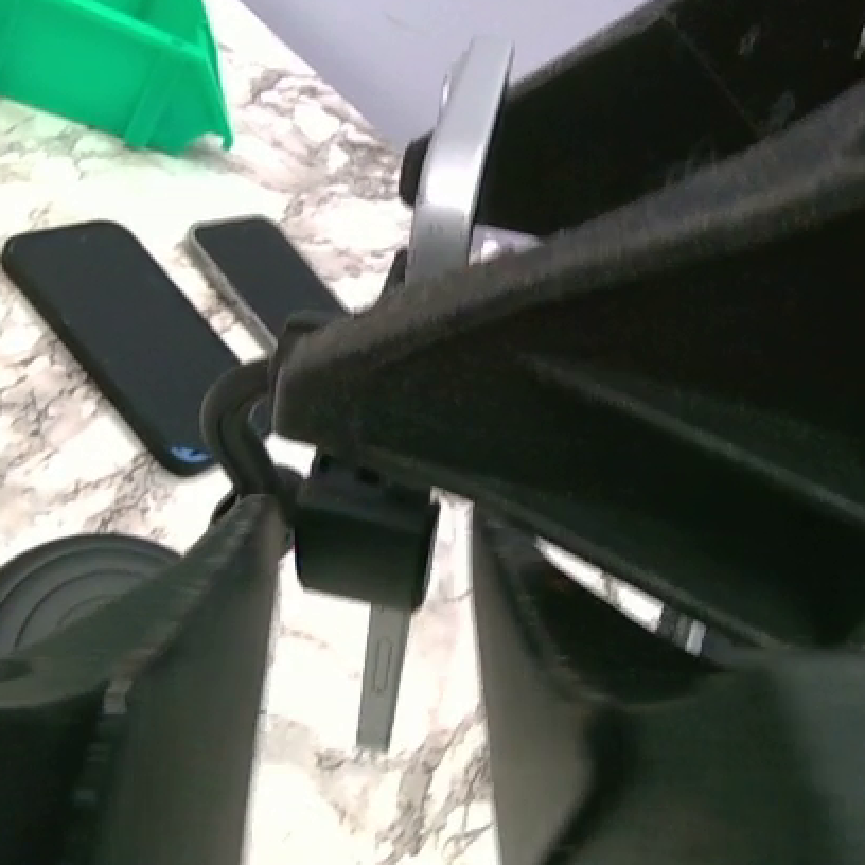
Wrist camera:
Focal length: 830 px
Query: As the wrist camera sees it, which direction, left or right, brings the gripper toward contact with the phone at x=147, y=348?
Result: left
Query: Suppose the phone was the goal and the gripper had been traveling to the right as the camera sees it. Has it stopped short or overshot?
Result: overshot
